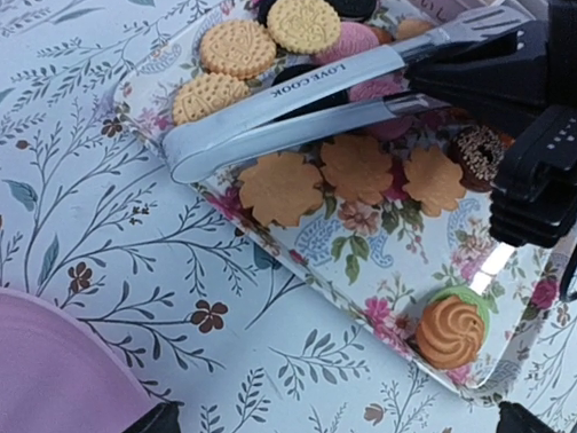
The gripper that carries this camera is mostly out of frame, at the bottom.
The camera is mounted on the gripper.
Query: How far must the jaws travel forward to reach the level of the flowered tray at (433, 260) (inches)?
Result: It's 5 inches.
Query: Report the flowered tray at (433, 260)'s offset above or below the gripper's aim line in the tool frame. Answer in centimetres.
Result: It's 3 centimetres down.
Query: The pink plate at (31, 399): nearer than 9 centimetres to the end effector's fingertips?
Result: no
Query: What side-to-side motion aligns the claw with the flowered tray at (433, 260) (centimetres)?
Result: Probably 6 centimetres to the right.
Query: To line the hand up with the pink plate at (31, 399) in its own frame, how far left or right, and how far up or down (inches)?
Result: Move 6 inches to the left and 2 inches down.
